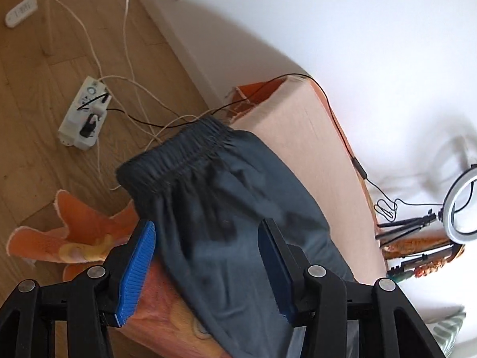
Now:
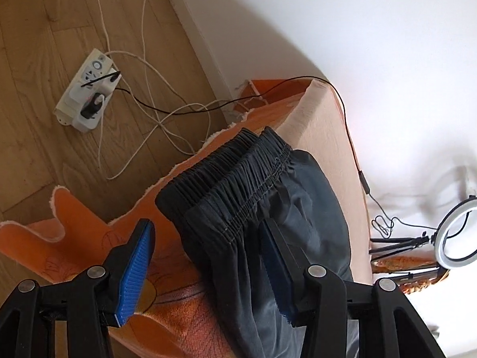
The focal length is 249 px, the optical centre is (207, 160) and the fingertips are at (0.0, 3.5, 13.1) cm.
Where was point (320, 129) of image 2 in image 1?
[288, 118]
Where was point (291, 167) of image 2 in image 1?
[229, 143]
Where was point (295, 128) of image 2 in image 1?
[254, 118]
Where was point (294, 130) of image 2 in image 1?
[252, 119]
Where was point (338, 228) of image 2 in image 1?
[301, 200]
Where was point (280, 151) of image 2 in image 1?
[216, 131]
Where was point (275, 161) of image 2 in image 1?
[209, 139]
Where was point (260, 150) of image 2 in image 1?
[193, 131]
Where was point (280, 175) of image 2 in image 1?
[216, 149]
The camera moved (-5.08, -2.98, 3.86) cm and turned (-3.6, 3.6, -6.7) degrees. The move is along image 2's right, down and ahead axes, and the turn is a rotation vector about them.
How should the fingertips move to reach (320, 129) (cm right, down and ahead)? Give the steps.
Same point in image 1: (288, 118)
Lens distortion: too large to triangulate
Depth ≈ 33.1 cm
Right of the camera ≈ 16.3 cm
Down from the camera ≈ -4.4 cm
From the fingertips = (right, down, depth) - fingertips = (16.3, -4.4, 33.1) - (0.0, 3.5, 13.1) = (16.3, -7.9, 20.0) cm
Would the fingertips close on that exact spot? no
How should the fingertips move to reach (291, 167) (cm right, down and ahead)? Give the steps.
Same point in image 1: (229, 143)
Lens distortion: small
With the camera's turn undone = (229, 143) rotated by (3.6, -3.6, 6.7) degrees = (216, 129)
Disparity in x = 216 - 291 = -75 px
Pixels from centre = 216 - 207 = 9 px
Depth = (focal length · move right - pixels from centre · move ahead) / disparity = (249 · (-5.08) - 9 · 3.86) / (-75) = (-1264.92 - 34.74) / (-75) = -1299.66 / (-75) = 17.3 cm
Right of the camera ≈ 6.1 cm
Down from the camera ≈ 0.5 cm
From the fingertips = (right, down, depth) - fingertips = (6.1, 0.5, 17.3) - (0.0, 3.5, 13.1) = (6.1, -3.0, 4.2) cm
Would the fingertips close on that exact spot? no
